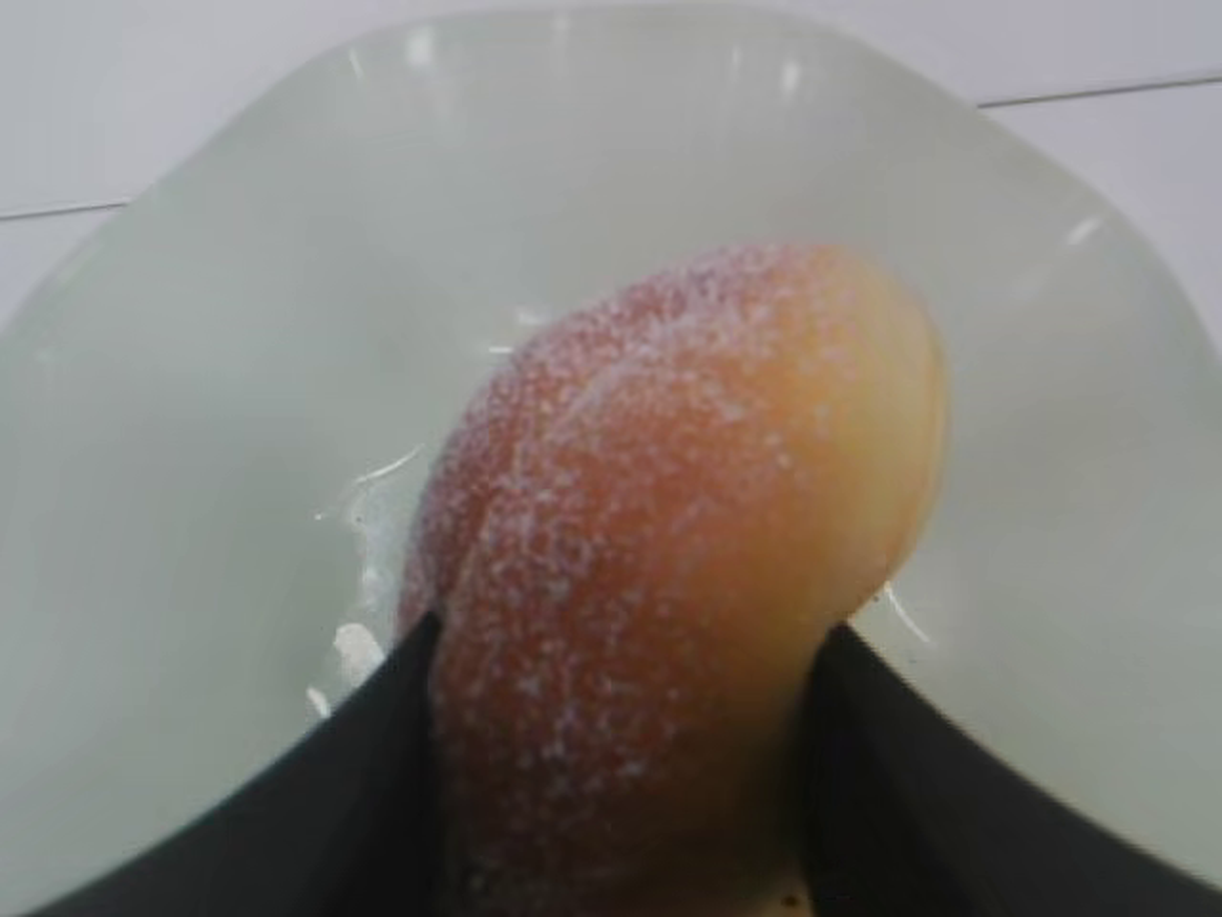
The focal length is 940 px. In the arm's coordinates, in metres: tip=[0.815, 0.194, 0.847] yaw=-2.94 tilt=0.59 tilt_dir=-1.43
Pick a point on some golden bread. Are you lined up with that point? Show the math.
Golden bread: pixel (669, 574)
Going straight down, the gripper lands at: (630, 675)
Gap right in the picture ≈ 0.001 m
Gap up in the picture ≈ 0.010 m
Picture right, in the arm's axes = (cos(yaw), sin(yaw)) = (cos(-2.94), sin(-2.94)) = (-0.980, -0.200)
Picture up, in the arm's axes = (-sin(yaw), cos(yaw)) = (0.200, -0.980)
Move = gap right · picture right + gap up · picture up = 0.001 · (-0.980, -0.200) + 0.010 · (0.200, -0.980) = (0.001, -0.010) m
Target = tip + move = (0.815, 0.194) + (0.001, -0.010) = (0.816, 0.184) m
Length of the move = √(0.001² + (-0.010)²) = 0.010 m
Lined up (within 0.02 m)? 0.010 < 0.02, so yes
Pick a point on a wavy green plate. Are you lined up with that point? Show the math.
Wavy green plate: pixel (191, 383)
Going straight down, the gripper lands at: (630, 675)
Gap right in the picture ≈ -0.077 m
Gap up in the picture ≈ 0.048 m
Picture right, in the arm's axes = (cos(yaw), sin(yaw)) = (cos(-2.94), sin(-2.94)) = (-0.980, -0.200)
Picture up, in the arm's axes = (-sin(yaw), cos(yaw)) = (0.200, -0.980)
Move = gap right · picture right + gap up · picture up = -0.077 · (-0.980, -0.200) + 0.048 · (0.200, -0.980) = (0.085, -0.032) m
Target = tip + move = (0.815, 0.194) + (0.085, -0.032) = (0.900, 0.162) m
Length of the move = √(0.085² + (-0.032)²) = 0.091 m
Lined up (within 0.02 m)? 0.091 ≥ 0.02, so no
